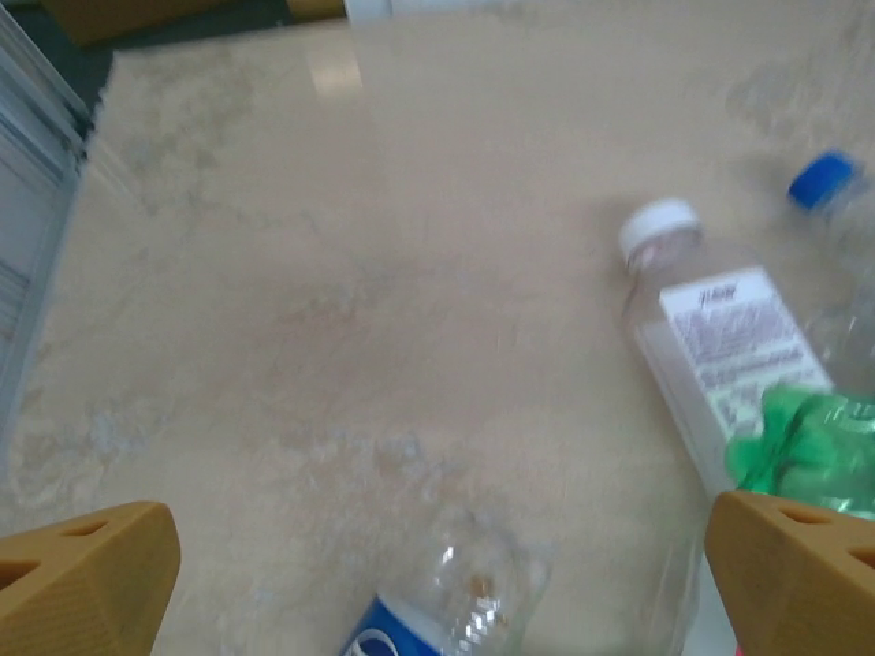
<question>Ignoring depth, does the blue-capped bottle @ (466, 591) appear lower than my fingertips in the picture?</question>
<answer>Yes</answer>
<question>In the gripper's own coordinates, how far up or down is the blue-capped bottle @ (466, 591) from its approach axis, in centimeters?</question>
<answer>Down: 13.9 centimeters</answer>
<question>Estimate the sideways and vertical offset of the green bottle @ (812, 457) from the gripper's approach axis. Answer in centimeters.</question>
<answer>Right: 11.5 centimeters, down: 3.5 centimeters</answer>
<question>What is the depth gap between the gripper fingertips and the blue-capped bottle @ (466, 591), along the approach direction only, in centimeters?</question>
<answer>Approximately 9.2 centimeters</answer>
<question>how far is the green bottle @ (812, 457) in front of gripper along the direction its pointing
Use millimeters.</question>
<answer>Approximately 59 millimeters</answer>
